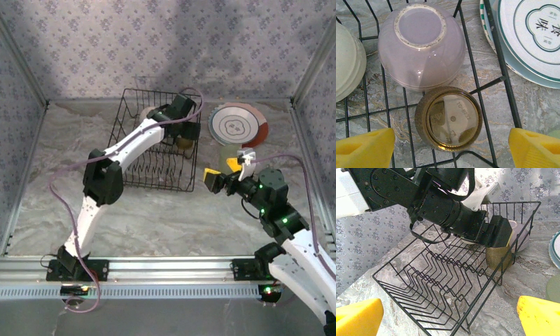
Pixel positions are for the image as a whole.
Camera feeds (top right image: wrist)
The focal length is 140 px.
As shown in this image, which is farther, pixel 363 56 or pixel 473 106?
pixel 363 56

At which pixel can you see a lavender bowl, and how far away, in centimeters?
[421,43], 13.3 centimeters

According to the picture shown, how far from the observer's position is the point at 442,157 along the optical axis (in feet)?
0.66

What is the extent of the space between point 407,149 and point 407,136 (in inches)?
0.73

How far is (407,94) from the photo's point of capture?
211mm

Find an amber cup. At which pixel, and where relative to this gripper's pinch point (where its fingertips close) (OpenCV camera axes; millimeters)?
[448, 119], offset (-2, -7, 16)

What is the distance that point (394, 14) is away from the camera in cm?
14.0

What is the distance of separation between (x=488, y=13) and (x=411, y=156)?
0.20m

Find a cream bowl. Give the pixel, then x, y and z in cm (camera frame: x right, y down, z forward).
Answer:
(348, 63), at (-11.6, -2.4, 15.6)

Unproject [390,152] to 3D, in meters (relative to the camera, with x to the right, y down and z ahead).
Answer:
(-0.039, 0.045, 0.089)

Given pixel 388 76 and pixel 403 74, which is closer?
pixel 403 74

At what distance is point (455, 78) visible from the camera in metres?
0.22

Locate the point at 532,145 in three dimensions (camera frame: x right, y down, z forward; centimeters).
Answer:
(4.1, 3.0, 6.7)

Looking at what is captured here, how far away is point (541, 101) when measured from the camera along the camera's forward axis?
0.759ft

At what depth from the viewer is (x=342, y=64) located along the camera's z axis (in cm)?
15.0

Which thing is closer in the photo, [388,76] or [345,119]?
[345,119]

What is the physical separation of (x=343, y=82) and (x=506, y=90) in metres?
0.17

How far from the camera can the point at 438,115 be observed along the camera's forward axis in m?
0.11

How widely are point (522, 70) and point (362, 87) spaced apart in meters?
0.25

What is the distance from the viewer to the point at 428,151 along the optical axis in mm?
200
